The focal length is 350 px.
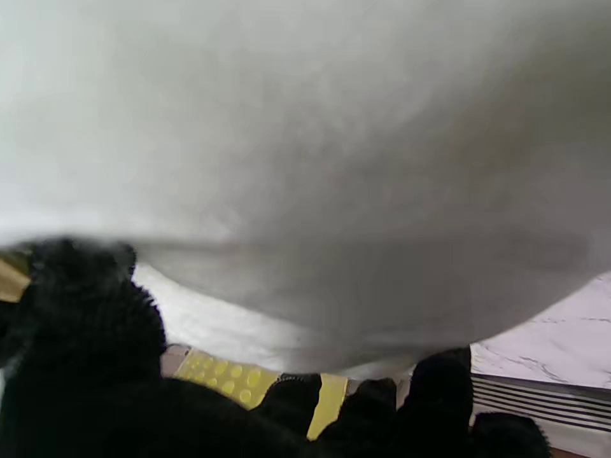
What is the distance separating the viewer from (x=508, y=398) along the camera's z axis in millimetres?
375

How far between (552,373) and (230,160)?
0.37 metres

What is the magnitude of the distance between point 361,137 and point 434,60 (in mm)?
28

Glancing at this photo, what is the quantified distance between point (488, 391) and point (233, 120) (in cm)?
43.9

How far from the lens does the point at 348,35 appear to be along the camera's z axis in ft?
0.31

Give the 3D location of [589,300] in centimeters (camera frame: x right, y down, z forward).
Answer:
(18.7, 4.7, 21.1)

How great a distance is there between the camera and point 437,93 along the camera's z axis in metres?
0.10

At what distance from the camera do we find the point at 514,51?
9.2cm

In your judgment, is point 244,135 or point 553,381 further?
point 553,381

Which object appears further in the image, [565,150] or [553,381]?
[553,381]

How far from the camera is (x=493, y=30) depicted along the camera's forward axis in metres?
0.09

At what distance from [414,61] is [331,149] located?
3.3 centimetres

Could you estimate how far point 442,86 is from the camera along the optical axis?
0.10m

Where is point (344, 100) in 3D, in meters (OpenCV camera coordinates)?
(0.012, -0.037, 0.102)

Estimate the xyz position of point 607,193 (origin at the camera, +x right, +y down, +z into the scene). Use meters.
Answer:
(0.108, -0.013, 0.116)

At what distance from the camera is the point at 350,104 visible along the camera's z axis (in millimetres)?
103

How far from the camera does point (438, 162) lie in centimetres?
10.8

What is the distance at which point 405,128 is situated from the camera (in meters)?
0.10

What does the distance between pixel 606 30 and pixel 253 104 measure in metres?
0.10

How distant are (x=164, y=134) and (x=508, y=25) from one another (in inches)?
4.02
